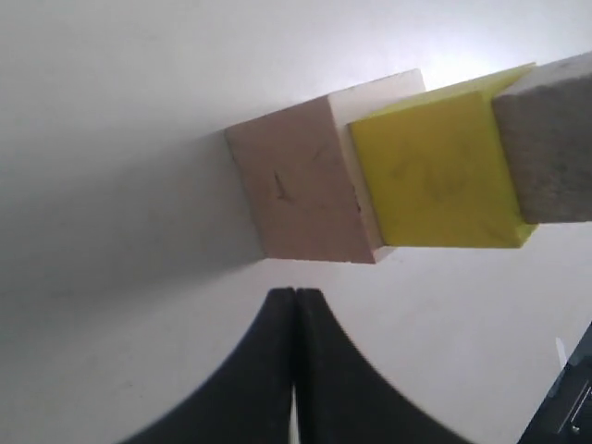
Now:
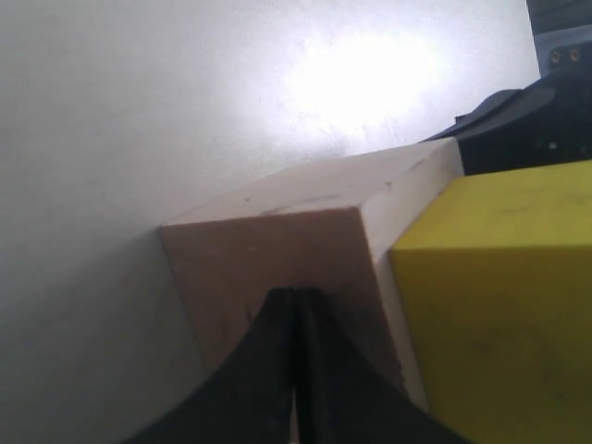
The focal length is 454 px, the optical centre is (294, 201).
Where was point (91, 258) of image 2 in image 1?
[186, 136]
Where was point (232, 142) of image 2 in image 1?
[279, 92]
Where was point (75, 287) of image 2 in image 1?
[176, 149]
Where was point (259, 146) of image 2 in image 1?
[298, 99]
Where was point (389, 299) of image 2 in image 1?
[347, 150]
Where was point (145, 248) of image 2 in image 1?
[217, 141]
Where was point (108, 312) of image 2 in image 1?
[192, 170]
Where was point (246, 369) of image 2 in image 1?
on the gripper
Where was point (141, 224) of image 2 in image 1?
[215, 126]
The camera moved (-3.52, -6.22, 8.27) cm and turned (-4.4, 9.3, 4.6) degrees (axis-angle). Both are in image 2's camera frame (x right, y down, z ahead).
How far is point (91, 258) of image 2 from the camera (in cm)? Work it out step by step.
Match in image 1: (186, 136)
Lens distortion: small
Without the rotation = (186, 136) rotated by (4.4, -9.3, -4.6) degrees = (95, 108)
Disparity in y = 108 - 258 = -150 px
Pixels from centre = 108 - 201 = -93 px
Depth = (focal length * move down - pixels from centre * move ahead) / disparity = (454 * (-6.22) - (-93) * 8.27) / (-150) = (-2823.88 - (-769.11)) / (-150) = -2054.77 / (-150) = 13.7 cm
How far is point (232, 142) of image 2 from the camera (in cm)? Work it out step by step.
Match in image 1: (279, 92)
Lens distortion: small
Without the rotation = (279, 92) rotated by (4.4, -9.3, -4.6) degrees = (192, 56)
Disparity in y = 56 - 142 = -86 px
Pixels from centre = 56 - 201 = -145 px
Depth = (focal length * move down - pixels from centre * move ahead) / disparity = (454 * (-6.22) - (-145) * 8.27) / (-86) = (-2823.88 - (-1199.15)) / (-86) = -1624.73 / (-86) = 18.9 cm
